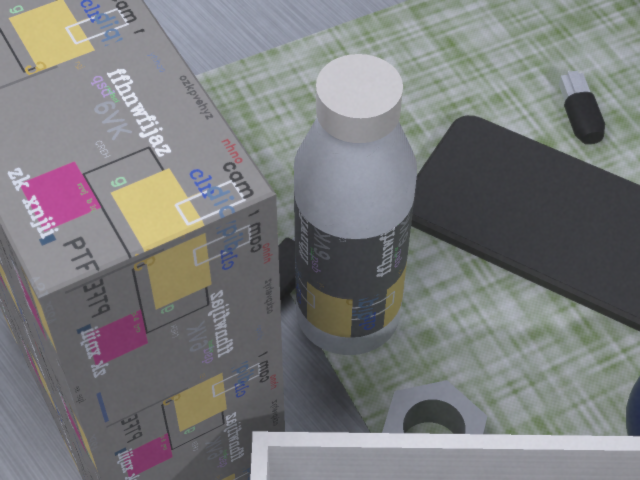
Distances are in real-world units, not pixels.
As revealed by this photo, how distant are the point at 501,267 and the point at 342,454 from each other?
20.0 centimetres

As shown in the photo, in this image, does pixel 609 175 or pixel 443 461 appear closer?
pixel 443 461

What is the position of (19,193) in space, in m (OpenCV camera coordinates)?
(-0.073, -0.011, 0.290)

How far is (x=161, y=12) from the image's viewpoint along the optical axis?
639 millimetres

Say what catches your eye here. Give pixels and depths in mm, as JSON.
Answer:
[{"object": "plug", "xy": [582, 108], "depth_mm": 582}]

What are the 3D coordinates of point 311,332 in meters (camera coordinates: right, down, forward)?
(-0.004, 0.040, 0.513)

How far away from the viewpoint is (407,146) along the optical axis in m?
0.436

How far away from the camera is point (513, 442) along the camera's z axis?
0.360m

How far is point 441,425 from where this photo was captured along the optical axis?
49.6cm

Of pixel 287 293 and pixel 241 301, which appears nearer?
pixel 241 301

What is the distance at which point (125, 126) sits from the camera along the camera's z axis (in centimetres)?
30.3

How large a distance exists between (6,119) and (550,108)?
0.356 metres

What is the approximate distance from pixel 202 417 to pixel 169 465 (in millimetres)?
24

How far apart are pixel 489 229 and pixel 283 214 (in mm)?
96

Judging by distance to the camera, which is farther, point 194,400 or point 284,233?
point 284,233

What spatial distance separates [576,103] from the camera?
58.4cm

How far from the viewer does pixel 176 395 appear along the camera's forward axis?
34.1cm

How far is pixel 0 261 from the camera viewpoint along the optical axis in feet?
1.176
